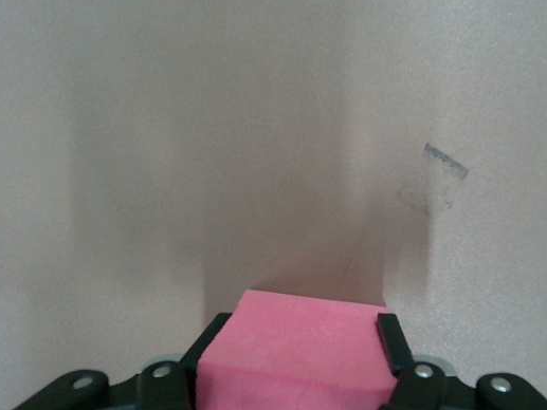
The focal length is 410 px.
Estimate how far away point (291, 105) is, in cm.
16.1
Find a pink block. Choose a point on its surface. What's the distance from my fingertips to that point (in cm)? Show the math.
Where the fingertips would meet: pixel (305, 351), depth ≈ 16.4 cm
Pink block: pixel (293, 372), depth ≈ 11.1 cm
Forward = object depth - fingertip depth = 11.1 - 16.4 = -5.3 cm
Right of the fingertips ≈ 0.0 cm
Down from the fingertips ≈ -1.4 cm
Total distance = sqrt(forward^2 + right^2 + down^2) = sqrt((-5.3)^2 + 0.0^2 + (-1.4)^2) = 5.5 cm
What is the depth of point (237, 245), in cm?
16.8
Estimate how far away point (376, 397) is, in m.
0.11
